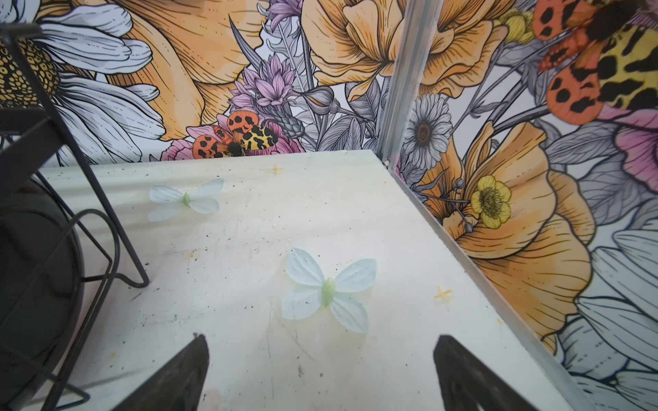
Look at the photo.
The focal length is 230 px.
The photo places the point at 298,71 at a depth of 0.385 m.
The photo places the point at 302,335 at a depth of 0.207 m.
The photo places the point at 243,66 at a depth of 0.360 m.
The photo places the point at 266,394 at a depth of 0.174 m.
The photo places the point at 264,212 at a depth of 0.321 m.
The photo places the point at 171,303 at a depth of 0.217 m.
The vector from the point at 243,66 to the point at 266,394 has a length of 0.402 m.
